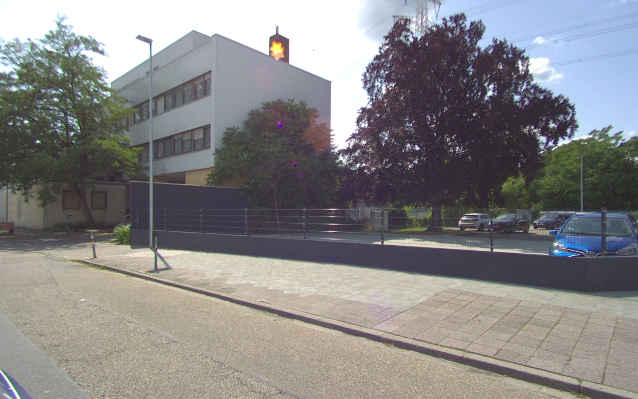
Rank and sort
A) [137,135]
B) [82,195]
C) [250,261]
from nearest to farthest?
[250,261], [82,195], [137,135]

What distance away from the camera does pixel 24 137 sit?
81.2 ft

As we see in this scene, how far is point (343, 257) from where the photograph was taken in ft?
32.0

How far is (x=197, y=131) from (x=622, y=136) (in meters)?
68.7

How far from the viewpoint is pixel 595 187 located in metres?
64.6

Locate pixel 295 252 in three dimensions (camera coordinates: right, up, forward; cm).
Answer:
(-68, -149, 1074)

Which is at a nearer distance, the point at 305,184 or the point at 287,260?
the point at 287,260

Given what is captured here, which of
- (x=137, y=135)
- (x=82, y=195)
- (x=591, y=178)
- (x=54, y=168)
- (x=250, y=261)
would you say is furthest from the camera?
(x=591, y=178)

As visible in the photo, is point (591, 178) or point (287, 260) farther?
point (591, 178)

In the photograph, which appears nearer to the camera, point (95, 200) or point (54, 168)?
point (54, 168)

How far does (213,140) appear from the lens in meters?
22.5

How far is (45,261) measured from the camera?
11674 mm

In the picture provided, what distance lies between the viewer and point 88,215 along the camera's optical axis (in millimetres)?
28563

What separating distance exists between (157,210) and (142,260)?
23.0ft

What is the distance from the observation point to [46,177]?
22.6 m

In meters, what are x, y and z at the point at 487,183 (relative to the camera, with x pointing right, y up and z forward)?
(10.54, 0.99, 23.53)

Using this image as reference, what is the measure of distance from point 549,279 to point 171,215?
52.8 feet

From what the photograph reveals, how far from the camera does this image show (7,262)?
36.3 ft

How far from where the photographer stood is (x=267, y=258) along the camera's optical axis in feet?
37.0

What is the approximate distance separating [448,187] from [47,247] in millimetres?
22990

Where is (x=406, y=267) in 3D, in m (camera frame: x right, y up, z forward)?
(2.05, -1.56, 8.72)

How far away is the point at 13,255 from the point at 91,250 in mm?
2500

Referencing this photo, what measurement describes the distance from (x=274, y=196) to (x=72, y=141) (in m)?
15.3
